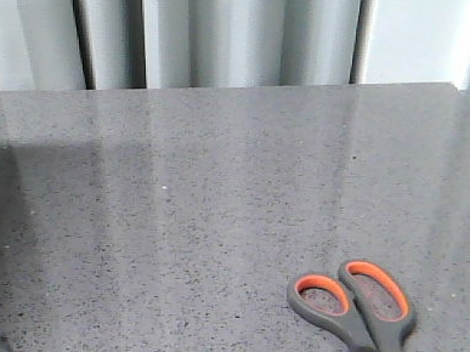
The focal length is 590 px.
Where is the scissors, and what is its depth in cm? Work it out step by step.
Pixel: (361, 328)
Edge pixels: (292, 280), (415, 324)
Size in the image = √((415 - 292)² + (324 - 280)²) = 131 px
True size ≈ 8.2 cm
Depth = focal length · true size / size in the image = 590 · 8.2 / 131 = 36.9 cm
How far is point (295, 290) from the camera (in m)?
0.405
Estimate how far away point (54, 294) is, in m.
0.420
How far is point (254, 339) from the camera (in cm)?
38.1
